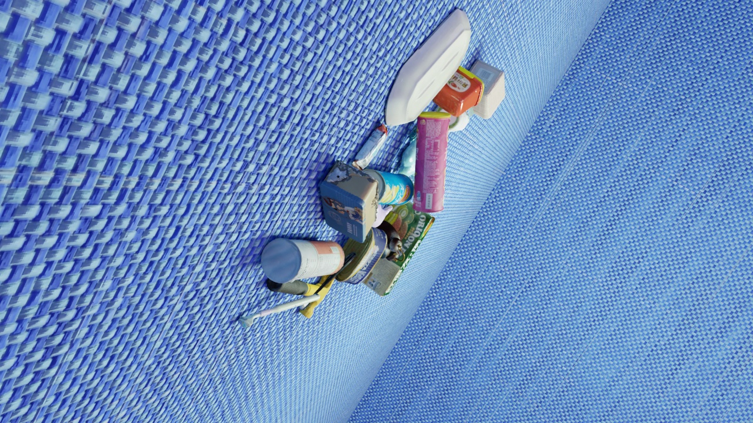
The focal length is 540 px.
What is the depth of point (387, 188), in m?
1.083
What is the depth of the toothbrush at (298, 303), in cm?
99.7
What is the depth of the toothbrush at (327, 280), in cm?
111.7
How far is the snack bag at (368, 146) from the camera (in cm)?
97.9
